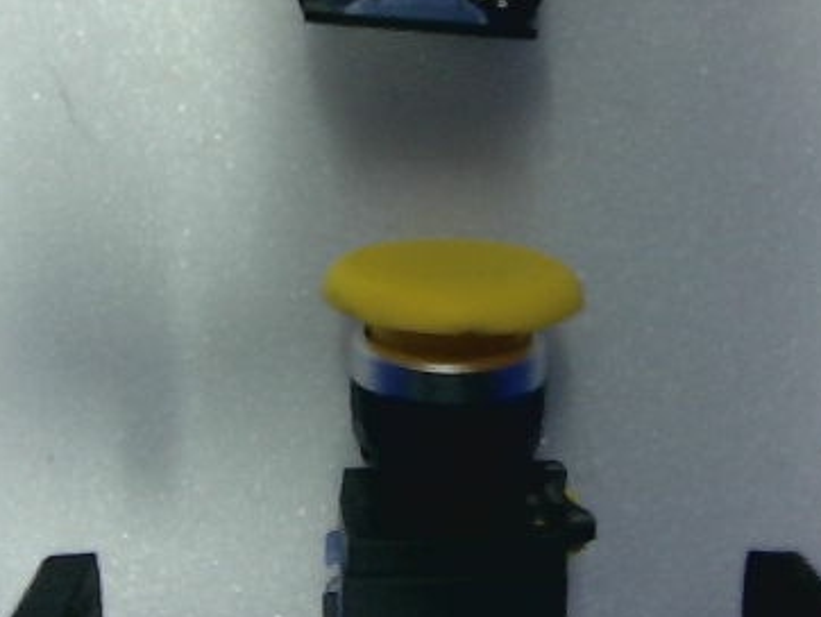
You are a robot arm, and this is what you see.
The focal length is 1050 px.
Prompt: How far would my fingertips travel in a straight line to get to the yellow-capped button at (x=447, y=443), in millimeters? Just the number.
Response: 24

